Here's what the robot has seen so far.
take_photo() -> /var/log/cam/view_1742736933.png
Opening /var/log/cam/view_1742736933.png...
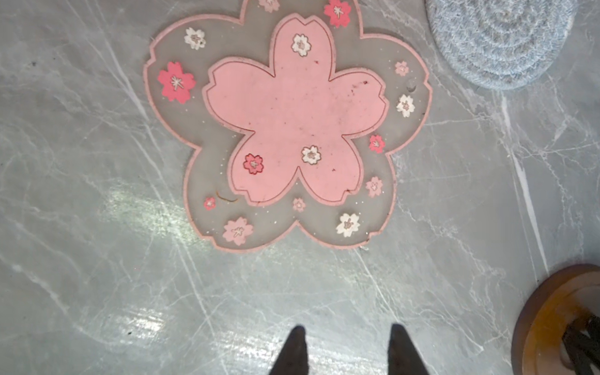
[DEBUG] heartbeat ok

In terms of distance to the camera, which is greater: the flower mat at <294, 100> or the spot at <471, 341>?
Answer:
the spot at <471, 341>
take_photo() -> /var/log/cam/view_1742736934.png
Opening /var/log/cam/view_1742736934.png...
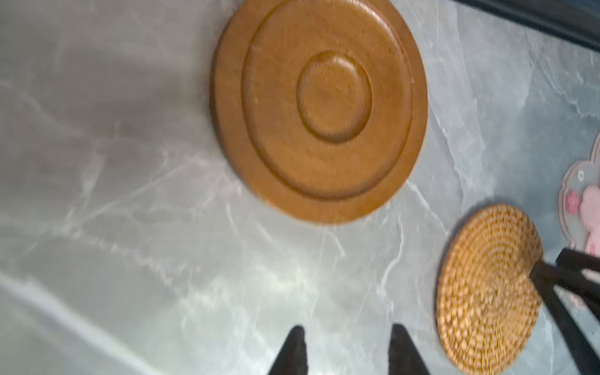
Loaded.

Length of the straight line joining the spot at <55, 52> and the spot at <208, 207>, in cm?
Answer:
about 7.2 cm
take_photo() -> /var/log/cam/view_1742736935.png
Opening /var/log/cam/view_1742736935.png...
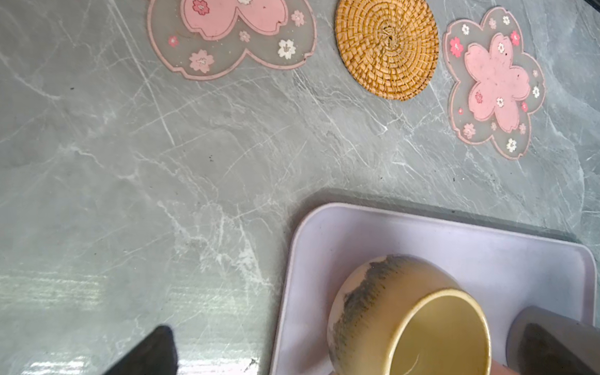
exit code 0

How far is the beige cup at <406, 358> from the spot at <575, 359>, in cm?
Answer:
about 20.3 cm
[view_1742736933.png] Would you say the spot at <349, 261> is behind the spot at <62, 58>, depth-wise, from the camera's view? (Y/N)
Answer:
Y
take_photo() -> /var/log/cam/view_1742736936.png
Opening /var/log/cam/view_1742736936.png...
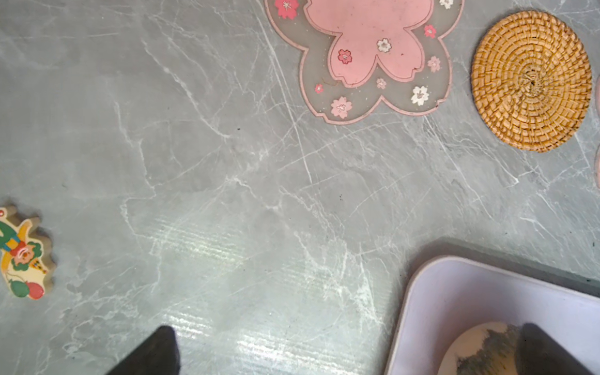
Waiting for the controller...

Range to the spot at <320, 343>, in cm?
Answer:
about 27.0 cm
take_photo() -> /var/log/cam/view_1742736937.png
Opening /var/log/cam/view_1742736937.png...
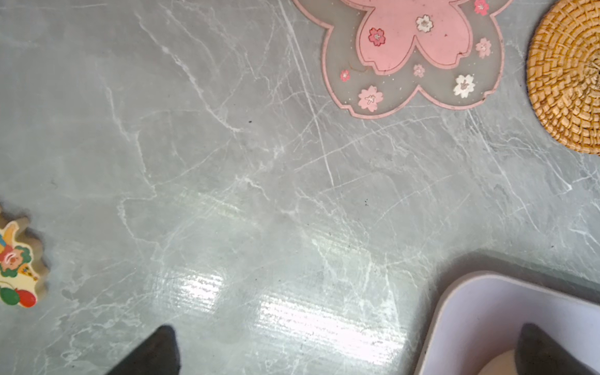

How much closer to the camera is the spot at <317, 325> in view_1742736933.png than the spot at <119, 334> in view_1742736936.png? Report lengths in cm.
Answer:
4.2 cm
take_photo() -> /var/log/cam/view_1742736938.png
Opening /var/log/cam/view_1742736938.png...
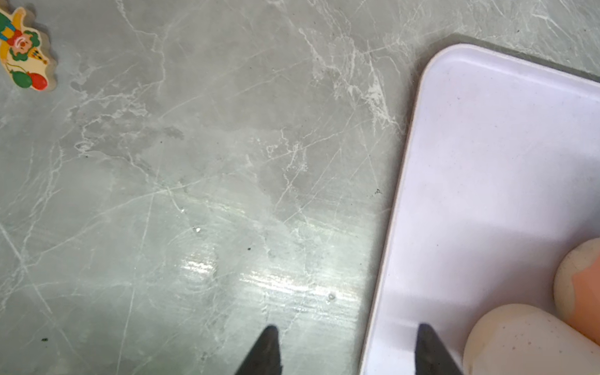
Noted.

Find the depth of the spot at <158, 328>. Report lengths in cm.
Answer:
about 26.7 cm
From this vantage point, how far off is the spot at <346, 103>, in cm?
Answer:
about 24.6 cm
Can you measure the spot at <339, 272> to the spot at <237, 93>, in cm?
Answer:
about 14.2 cm
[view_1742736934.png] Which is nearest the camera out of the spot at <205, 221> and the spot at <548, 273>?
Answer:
the spot at <205, 221>
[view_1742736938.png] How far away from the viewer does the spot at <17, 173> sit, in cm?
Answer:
about 25.0 cm
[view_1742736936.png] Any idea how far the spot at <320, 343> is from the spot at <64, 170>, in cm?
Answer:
about 20.8 cm
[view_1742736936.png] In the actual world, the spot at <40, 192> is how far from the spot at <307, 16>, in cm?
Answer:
about 21.0 cm
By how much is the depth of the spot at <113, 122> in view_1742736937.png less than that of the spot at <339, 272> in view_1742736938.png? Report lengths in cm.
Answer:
4.7 cm
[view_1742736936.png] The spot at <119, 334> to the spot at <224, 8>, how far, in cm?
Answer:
about 22.1 cm
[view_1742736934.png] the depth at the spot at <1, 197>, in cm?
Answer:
about 12.6 cm
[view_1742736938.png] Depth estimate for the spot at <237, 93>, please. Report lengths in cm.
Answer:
about 24.4 cm
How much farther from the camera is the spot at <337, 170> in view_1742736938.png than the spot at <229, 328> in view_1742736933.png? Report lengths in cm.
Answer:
3.7 cm
